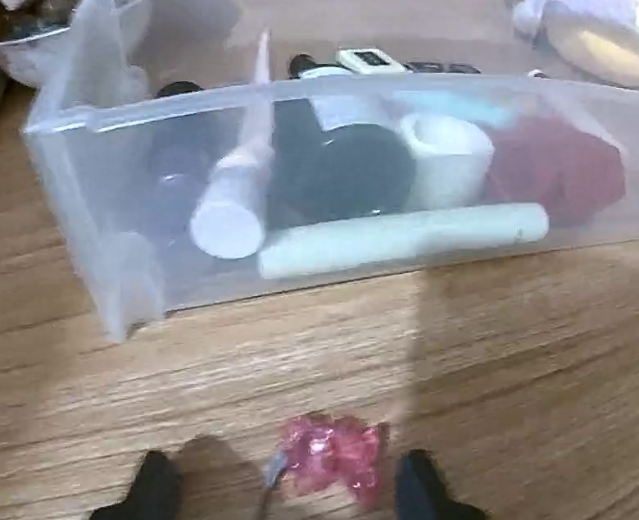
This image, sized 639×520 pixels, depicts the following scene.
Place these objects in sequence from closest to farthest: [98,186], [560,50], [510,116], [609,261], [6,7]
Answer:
1. [98,186]
2. [510,116]
3. [609,261]
4. [6,7]
5. [560,50]

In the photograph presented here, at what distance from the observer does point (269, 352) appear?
14.9 centimetres

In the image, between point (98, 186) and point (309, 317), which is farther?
point (309, 317)

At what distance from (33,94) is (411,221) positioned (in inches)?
9.91

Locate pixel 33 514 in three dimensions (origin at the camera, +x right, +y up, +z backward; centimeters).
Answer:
(-7.7, -6.6, -10.6)

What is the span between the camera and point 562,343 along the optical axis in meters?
0.157

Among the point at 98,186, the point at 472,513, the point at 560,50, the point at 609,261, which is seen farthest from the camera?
the point at 560,50

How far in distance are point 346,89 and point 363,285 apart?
0.076 meters

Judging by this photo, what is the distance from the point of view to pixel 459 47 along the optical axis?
279 millimetres

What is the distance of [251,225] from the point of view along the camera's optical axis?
13.7 cm

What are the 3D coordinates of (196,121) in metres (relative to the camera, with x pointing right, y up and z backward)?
(-0.026, 0.031, -0.105)

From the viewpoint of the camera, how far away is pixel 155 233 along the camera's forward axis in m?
0.127

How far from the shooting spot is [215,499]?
116mm

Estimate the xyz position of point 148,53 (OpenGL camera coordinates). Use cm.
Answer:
(-8.5, 10.9, -23.4)

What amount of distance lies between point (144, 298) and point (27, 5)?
19.9cm

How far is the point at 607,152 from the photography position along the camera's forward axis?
0.149 metres

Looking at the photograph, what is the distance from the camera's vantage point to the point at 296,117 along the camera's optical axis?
0.112 m

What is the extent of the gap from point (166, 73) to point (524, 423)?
0.759ft

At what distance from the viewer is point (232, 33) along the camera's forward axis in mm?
240

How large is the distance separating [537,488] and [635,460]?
3.9 cm

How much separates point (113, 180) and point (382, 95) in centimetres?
6.5

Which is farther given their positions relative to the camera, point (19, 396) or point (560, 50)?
point (560, 50)

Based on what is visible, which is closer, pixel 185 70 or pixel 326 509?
pixel 326 509
